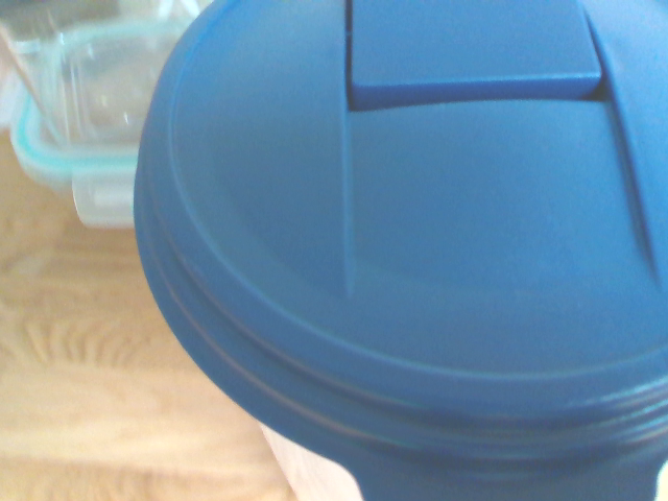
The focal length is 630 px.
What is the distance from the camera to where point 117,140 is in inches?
14.43

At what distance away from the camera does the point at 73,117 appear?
0.375 m

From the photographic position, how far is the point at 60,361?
1.137 feet

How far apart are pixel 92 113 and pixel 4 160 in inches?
3.41

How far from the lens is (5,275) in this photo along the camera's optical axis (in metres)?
0.375

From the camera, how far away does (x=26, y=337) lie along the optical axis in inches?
13.95

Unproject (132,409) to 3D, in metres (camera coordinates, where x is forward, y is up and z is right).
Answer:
(0.331, -0.086, -0.106)

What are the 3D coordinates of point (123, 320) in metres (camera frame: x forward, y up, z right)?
(0.359, -0.043, -0.119)

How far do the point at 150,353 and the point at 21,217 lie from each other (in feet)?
0.427

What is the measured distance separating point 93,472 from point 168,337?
0.077 m

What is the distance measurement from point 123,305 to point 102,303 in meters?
0.012

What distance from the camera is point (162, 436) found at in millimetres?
323

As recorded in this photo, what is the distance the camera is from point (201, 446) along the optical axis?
320 millimetres

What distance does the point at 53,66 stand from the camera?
1.289 feet

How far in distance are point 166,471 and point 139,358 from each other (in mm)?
64

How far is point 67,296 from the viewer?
1.209 feet

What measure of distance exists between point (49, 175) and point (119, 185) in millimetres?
38

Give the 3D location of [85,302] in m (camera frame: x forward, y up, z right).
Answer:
(0.366, -0.033, -0.144)
